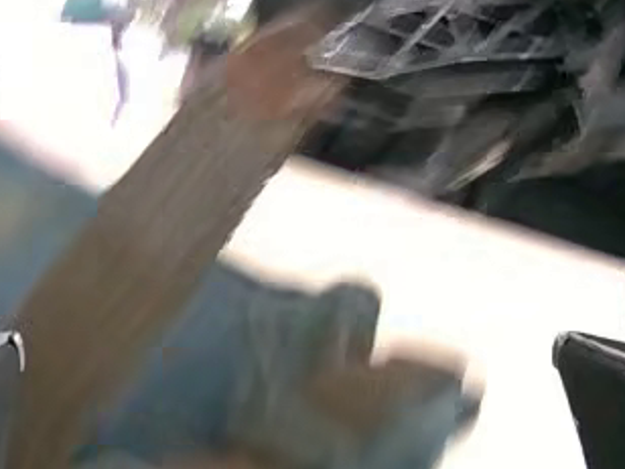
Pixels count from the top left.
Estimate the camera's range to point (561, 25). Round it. Around 0.24 m.
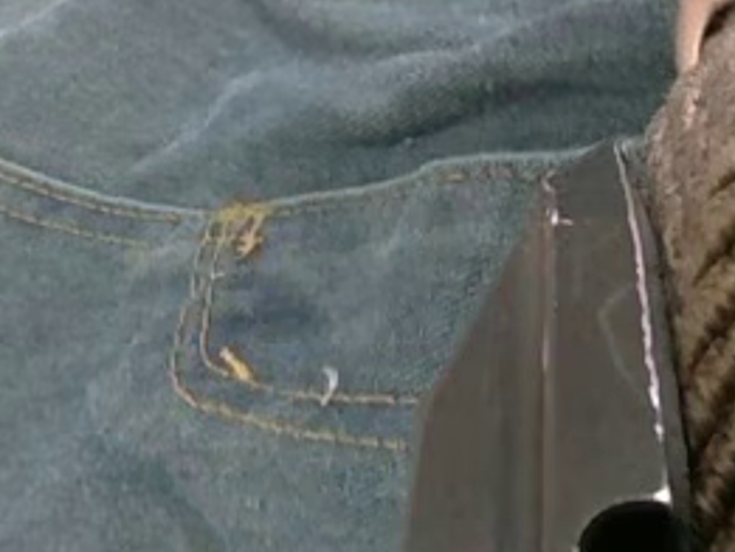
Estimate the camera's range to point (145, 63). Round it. Around 0.26 m.
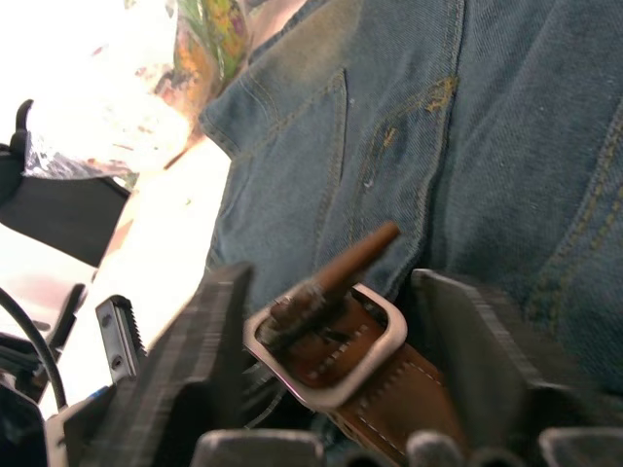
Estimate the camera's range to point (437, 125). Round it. Around 0.17 m.
